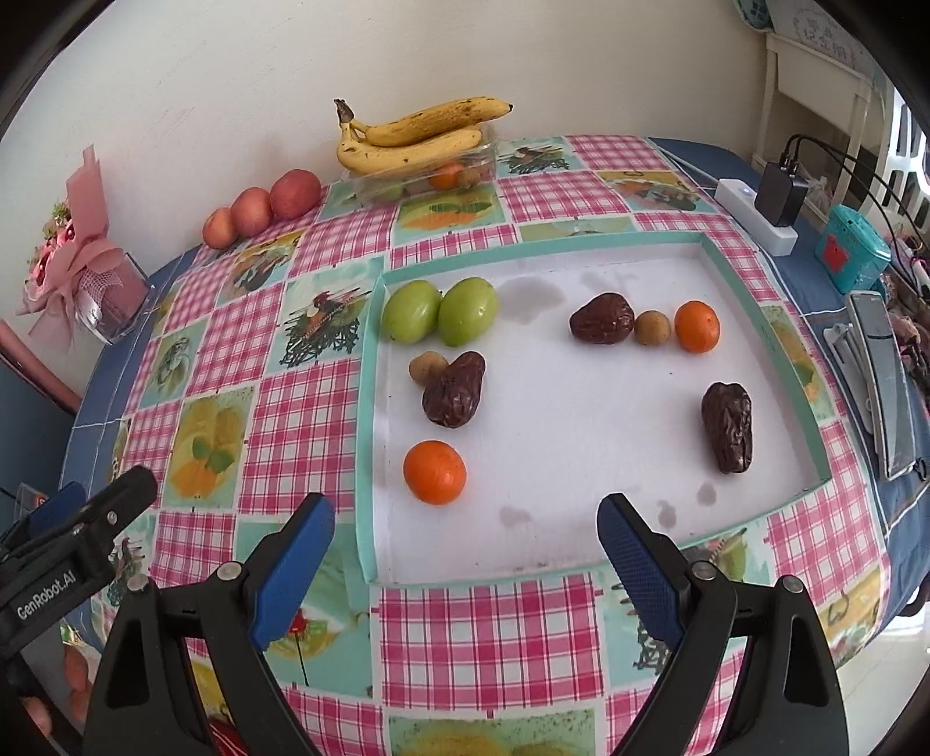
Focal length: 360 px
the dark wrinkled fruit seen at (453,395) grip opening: 3.1 cm
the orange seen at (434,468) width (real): 3.1 cm
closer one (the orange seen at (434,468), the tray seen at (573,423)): the orange
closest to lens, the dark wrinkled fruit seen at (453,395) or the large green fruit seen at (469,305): the dark wrinkled fruit
